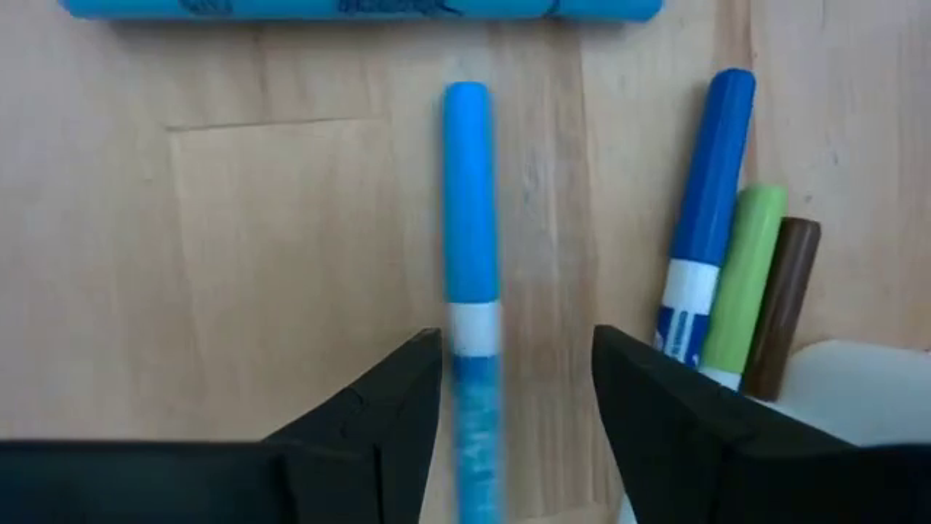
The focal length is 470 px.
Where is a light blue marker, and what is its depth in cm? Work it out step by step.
Position in the image: (467, 219)
Edge pixels: (447, 303), (499, 302)
Apparent size = √((499 - 447)² + (303 - 302)²) = 52 px
Real size ≈ 1.1 cm
Distance = focal length × real size / apparent size = 470 × 1.1 / 52 = 9.9 cm
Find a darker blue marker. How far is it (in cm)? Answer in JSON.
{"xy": [707, 204], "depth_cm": 10.6}
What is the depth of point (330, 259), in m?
0.099
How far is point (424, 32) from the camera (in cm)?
9.9
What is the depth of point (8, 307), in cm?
8.8
